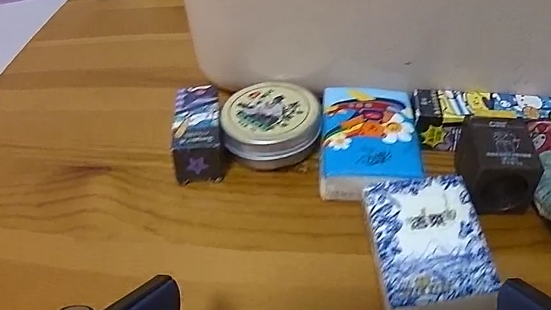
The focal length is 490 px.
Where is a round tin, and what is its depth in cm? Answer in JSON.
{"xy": [271, 124], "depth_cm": 23.6}
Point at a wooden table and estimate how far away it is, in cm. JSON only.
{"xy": [80, 157], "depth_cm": 24.5}
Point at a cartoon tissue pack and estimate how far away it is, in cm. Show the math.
Pixel: (369, 141)
Edge pixels: (321, 143), (419, 145)
Span in pixels = √((419 - 321)² + (145 - 143)²) = 98 px
Real span ≈ 4.7 cm
Depth = focal length × real span / span in pixels = 490 × 4.7 / 98 = 23.5 cm
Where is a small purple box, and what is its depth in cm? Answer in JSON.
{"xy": [197, 143], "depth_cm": 22.3}
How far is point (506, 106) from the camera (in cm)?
25.1
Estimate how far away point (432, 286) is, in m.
0.17
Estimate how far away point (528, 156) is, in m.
0.21
